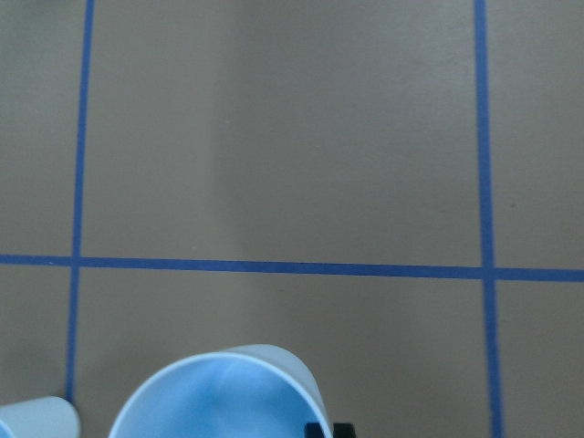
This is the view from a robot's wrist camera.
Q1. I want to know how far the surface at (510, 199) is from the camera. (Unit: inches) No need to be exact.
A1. About 14in.

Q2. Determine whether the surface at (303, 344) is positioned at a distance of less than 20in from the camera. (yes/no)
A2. yes

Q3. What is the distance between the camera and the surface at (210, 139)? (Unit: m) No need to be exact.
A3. 0.41m, roughly.

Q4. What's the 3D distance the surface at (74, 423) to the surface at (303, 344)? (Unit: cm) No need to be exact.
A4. Approximately 24cm.

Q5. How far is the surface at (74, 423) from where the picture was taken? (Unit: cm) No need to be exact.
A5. That's 40cm.

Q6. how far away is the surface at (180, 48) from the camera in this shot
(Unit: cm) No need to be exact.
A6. 43cm or so.

